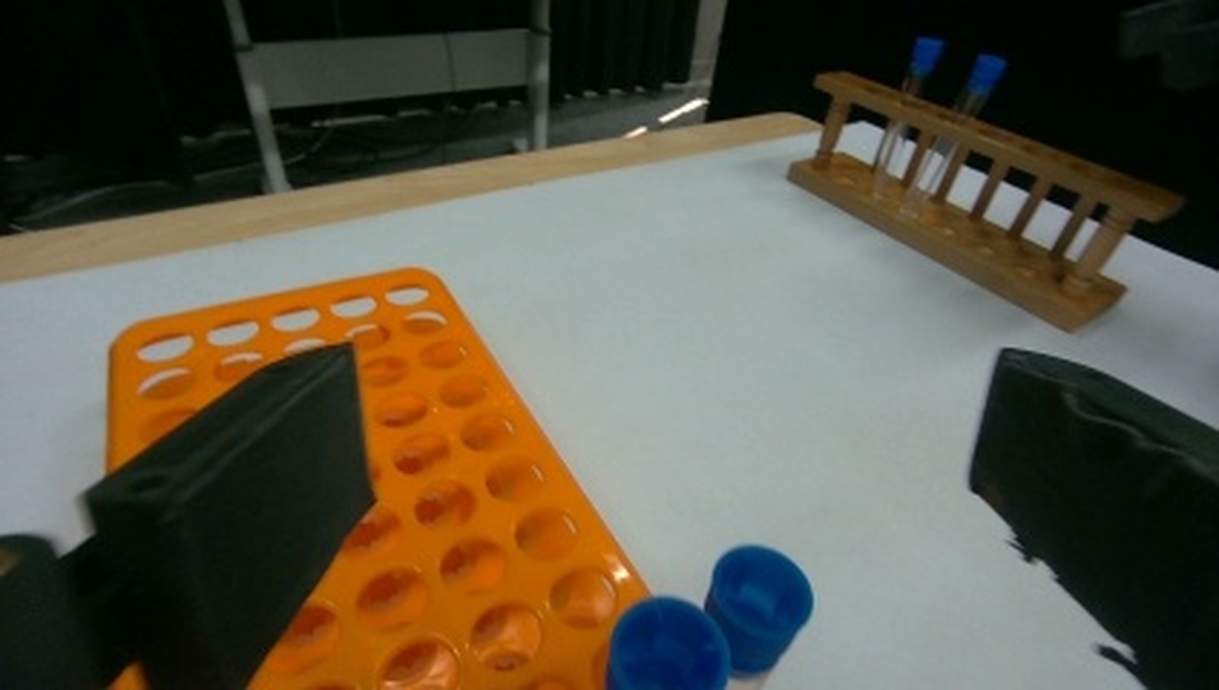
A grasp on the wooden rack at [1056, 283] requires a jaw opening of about 89 millimeters.
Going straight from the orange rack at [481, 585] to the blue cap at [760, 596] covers 93 millimeters.
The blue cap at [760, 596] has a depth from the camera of 105 millimeters.
